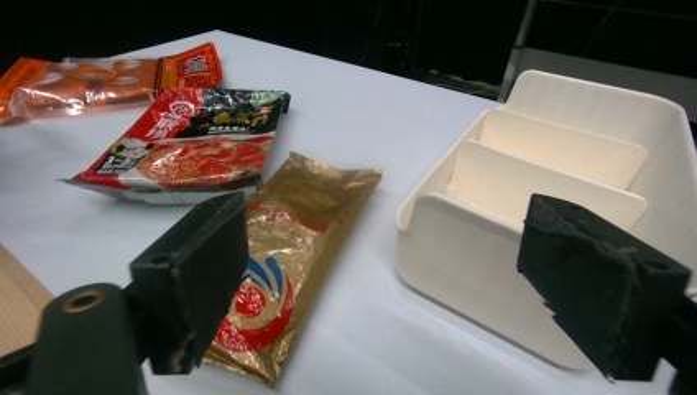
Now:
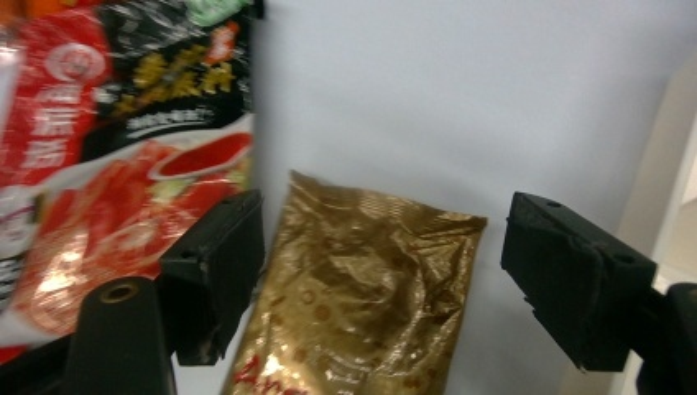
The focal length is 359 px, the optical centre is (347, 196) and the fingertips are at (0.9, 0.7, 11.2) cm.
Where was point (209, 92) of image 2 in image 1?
[254, 123]
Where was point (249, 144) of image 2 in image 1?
[271, 139]
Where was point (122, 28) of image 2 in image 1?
[212, 99]
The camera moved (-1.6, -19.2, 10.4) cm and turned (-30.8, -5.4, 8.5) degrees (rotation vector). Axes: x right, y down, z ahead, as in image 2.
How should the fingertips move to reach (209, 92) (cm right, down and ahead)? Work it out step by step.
Match in image 1: (254, 123)
Lens distortion: small
Corrected for the turn = (254, 123) rotated by (30.8, 5.4, -8.5) degrees = (238, -105)
Disparity in y = -105 - 92 = -197 px
Pixels from centre = -105 - 196 = -301 px
Depth = (focal length * move down - pixels from centre * move ahead) / disparity = (359 * (-19.2) - (-301) * 10.4) / (-197) = (-6892.8 - (-3130.4)) / (-197) = -3762.4 / (-197) = 19.1 cm
Right of the camera = (x - centre x) * depth / focal length = (209 - 347) * 19.1 / 359 = -7.3 cm
Down from the camera = (y - centre y) * depth / focal length = (92 - 196) * 19.1 / 359 = -5.5 cm
Offset = (right, down, depth) - fingertips = (-7.3, -5.5, 19.1) - (0.9, 0.7, 11.2) = (-8.2, -6.2, 7.9) cm
Between the fingers? no
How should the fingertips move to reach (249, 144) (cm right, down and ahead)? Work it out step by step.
Match in image 1: (271, 139)
Lens distortion: small
Corrected for the turn = (271, 139) rotated by (30.8, 5.4, -8.5) degrees = (265, -84)
Disparity in y = -84 - 144 = -228 px
Pixels from centre = -84 - 196 = -280 px
Depth = (focal length * move down - pixels from centre * move ahead) / disparity = (359 * (-19.2) - (-280) * 10.4) / (-228) = (-6892.8 - (-2912)) / (-228) = -3980.8 / (-228) = 17.5 cm
Right of the camera = (x - centre x) * depth / focal length = (249 - 347) * 17.5 / 359 = -4.8 cm
Down from the camera = (y - centre y) * depth / focal length = (144 - 196) * 17.5 / 359 = -2.5 cm
Offset = (right, down, depth) - fingertips = (-4.8, -2.5, 17.5) - (0.9, 0.7, 11.2) = (-5.7, -3.2, 6.3) cm
Between the fingers? no
